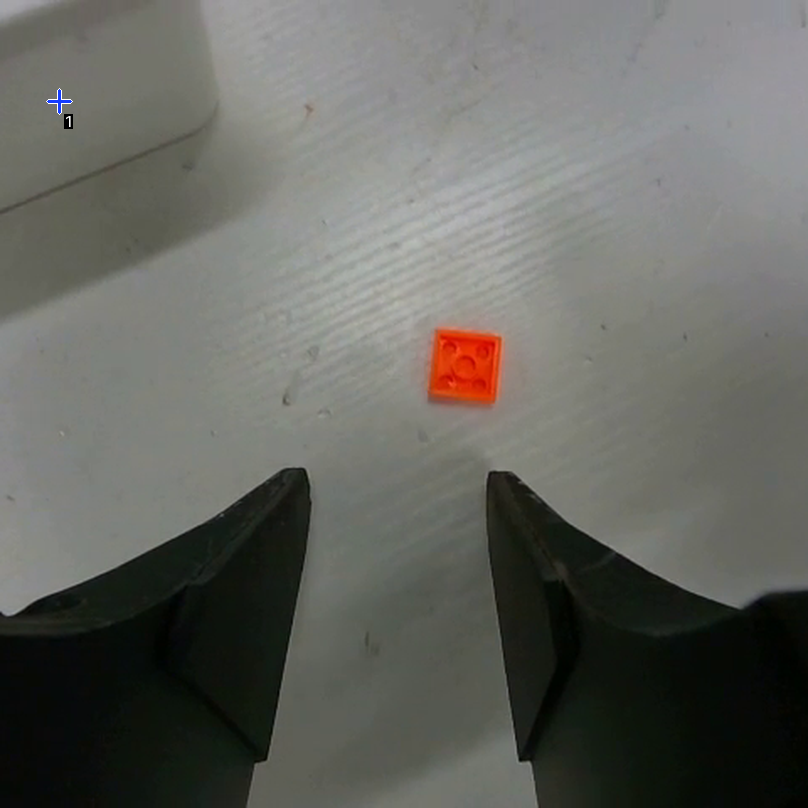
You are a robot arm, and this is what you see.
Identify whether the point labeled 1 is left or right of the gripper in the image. Left.
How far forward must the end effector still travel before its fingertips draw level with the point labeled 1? 4.3 centimeters from the fingertips.
